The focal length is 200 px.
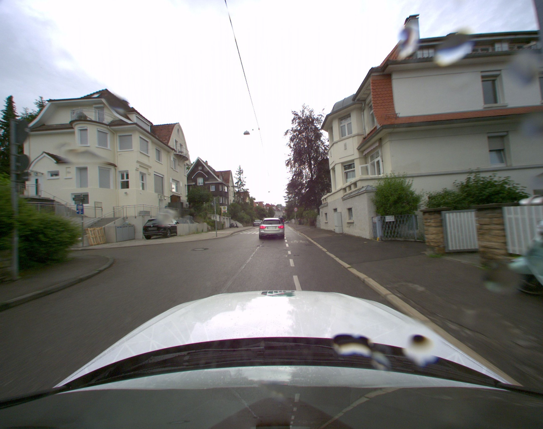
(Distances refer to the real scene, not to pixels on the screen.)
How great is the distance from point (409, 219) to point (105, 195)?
78.2 ft

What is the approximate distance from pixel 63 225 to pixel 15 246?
2.31m

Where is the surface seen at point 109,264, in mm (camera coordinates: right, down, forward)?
(-5170, 1563, 6338)

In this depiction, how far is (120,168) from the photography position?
65.4ft

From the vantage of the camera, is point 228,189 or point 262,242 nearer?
point 262,242

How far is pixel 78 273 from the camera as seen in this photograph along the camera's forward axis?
5196mm

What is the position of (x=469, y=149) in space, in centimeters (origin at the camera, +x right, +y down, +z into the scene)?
(1003, -328, 1051)

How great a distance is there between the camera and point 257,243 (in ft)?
36.4

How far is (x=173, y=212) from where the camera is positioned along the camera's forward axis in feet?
75.5

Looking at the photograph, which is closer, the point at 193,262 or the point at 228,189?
the point at 193,262

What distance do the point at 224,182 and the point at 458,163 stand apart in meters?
47.5

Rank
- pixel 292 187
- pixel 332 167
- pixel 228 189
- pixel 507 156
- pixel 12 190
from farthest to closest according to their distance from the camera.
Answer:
pixel 228 189
pixel 292 187
pixel 332 167
pixel 507 156
pixel 12 190

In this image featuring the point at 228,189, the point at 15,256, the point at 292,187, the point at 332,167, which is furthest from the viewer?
the point at 228,189

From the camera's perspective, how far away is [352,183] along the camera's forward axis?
11.6 meters

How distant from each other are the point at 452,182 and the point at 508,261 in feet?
31.0

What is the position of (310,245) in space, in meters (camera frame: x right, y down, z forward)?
(1.75, 1.58, 10.07)

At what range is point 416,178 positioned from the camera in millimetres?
10451

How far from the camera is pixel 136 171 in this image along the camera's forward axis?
20152 millimetres

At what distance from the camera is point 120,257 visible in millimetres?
7826

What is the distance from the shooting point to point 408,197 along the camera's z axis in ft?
29.5

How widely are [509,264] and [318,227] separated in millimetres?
19769

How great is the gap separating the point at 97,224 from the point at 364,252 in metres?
19.7

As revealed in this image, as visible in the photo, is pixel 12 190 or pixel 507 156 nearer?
pixel 12 190
